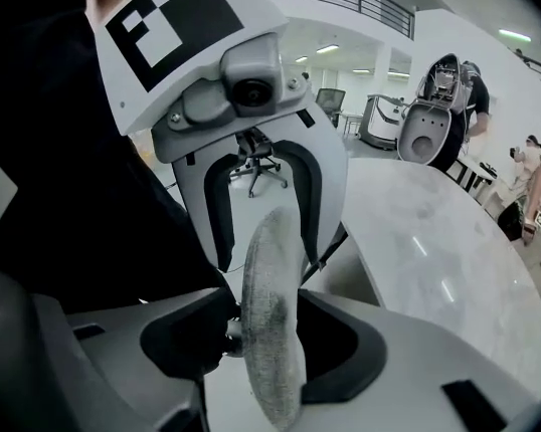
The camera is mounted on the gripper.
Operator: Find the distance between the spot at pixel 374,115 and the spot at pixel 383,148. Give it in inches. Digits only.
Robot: 27.9
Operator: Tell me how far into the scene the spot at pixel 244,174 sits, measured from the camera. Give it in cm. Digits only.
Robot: 178.1
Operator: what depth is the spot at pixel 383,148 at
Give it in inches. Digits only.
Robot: 104.1
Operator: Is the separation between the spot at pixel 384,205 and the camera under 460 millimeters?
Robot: Yes.
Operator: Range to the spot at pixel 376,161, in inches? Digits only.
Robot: 16.0
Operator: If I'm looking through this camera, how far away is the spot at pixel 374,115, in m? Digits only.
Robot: 2.402
